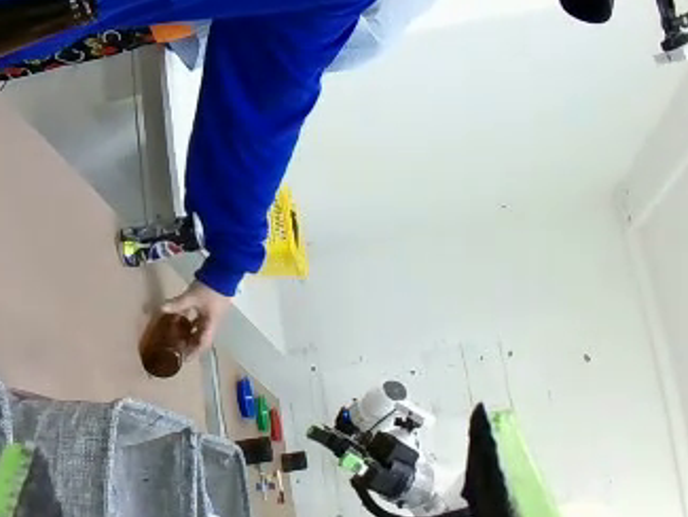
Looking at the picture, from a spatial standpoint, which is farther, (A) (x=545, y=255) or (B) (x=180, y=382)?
(A) (x=545, y=255)

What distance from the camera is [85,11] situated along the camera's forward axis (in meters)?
0.407

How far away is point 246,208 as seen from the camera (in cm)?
103.7

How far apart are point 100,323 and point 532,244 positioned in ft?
10.899

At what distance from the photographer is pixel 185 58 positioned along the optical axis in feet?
5.017

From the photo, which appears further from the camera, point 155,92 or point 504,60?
point 504,60

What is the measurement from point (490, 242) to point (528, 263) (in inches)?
9.05

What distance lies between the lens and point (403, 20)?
124.1 cm

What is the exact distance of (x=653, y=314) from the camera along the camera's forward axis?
3674mm

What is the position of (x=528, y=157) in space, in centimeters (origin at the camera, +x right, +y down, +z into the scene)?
(83.2, -44.2, 335.9)

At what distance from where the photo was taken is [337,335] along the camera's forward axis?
13.219ft

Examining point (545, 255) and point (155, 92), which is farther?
point (545, 255)

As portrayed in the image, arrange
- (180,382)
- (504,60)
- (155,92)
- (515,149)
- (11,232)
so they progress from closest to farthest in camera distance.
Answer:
(11,232) < (180,382) < (155,92) < (504,60) < (515,149)

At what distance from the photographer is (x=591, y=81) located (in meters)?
2.772

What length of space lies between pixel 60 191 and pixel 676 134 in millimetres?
2805

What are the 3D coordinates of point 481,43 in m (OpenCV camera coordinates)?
(0.477, -0.715, 2.497)

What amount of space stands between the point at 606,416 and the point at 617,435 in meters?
0.111

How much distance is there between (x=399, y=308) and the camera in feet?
13.145

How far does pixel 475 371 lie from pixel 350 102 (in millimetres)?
1682

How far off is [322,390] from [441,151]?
1.457m

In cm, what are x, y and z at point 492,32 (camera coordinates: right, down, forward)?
(50.5, -73.6, 244.1)

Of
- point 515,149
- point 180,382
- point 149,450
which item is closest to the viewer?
point 149,450

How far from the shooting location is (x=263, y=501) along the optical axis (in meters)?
2.409
